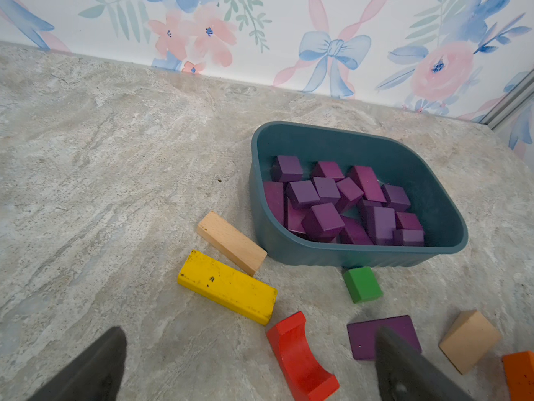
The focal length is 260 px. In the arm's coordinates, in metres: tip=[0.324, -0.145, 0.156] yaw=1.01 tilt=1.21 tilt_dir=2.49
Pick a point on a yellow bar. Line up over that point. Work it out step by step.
Yellow bar: at (209, 277)
Going straight down, the gripper lands at: (207, 386)
Error right in the image ≈ -0.010 m
Error up in the image ≈ 0.074 m
Image right, in the arm's axes = (cos(yaw), sin(yaw)) = (cos(1.01), sin(1.01)) = (0.532, 0.847)
Image up, in the arm's axes = (-sin(yaw), cos(yaw)) = (-0.847, 0.532)
Move = error right × image right + error up × image up = -0.010 × (0.532, 0.847) + 0.074 × (-0.847, 0.532) = (-0.068, 0.031) m
Goal = tip + move = (0.324, -0.145) + (-0.068, 0.031) = (0.256, -0.114) m
Length of the move = √((-0.068)² + 0.031²) = 0.075 m
Lined up to begin with (within 0.02 m)? 0.075 ≥ 0.02, so no
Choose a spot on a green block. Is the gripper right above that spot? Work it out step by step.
Green block: at (360, 278)
Going straight down, the gripper lands at: (207, 386)
Error right in the image ≈ 0.149 m
Error up in the image ≈ 0.089 m
Image right, in the arm's axes = (cos(yaw), sin(yaw)) = (cos(1.01), sin(1.01)) = (0.532, 0.847)
Image up, in the arm's axes = (-sin(yaw), cos(yaw)) = (-0.847, 0.532)
Move = error right × image right + error up × image up = 0.149 × (0.532, 0.847) + 0.089 × (-0.847, 0.532) = (0.004, 0.174) m
Goal = tip + move = (0.324, -0.145) + (0.004, 0.174) = (0.328, 0.029) m
Length of the move = √(0.004² + 0.174²) = 0.174 m
Lined up (within 0.02 m)? 0.174 ≥ 0.02, so no
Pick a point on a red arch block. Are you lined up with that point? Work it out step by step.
Red arch block: at (314, 384)
Going straight down, the gripper lands at: (207, 386)
Error right in the image ≈ 0.078 m
Error up in the image ≈ 0.000 m
Image right, in the arm's axes = (cos(yaw), sin(yaw)) = (cos(1.01), sin(1.01)) = (0.532, 0.847)
Image up, in the arm's axes = (-sin(yaw), cos(yaw)) = (-0.847, 0.532)
Move = error right × image right + error up × image up = 0.078 × (0.532, 0.847) + 0.000 × (-0.847, 0.532) = (0.041, 0.066) m
Goal = tip + move = (0.324, -0.145) + (0.041, 0.066) = (0.365, -0.079) m
Length of the move = √(0.041² + 0.066²) = 0.078 m
Lined up (within 0.02 m)? 0.078 ≥ 0.02, so no
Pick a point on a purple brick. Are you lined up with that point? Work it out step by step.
Purple brick: at (285, 168)
Going straight down, the gripper lands at: (207, 386)
Error right in the image ≈ 0.068 m
Error up in the image ≈ 0.203 m
Image right, in the arm's axes = (cos(yaw), sin(yaw)) = (cos(1.01), sin(1.01)) = (0.532, 0.847)
Image up, in the arm's axes = (-sin(yaw), cos(yaw)) = (-0.847, 0.532)
Move = error right × image right + error up × image up = 0.068 × (0.532, 0.847) + 0.203 × (-0.847, 0.532) = (-0.136, 0.166) m
Goal = tip + move = (0.324, -0.145) + (-0.136, 0.166) = (0.188, 0.021) m
Length of the move = √((-0.136)² + 0.166²) = 0.215 m
Lined up (within 0.02 m)? 0.215 ≥ 0.02, so no
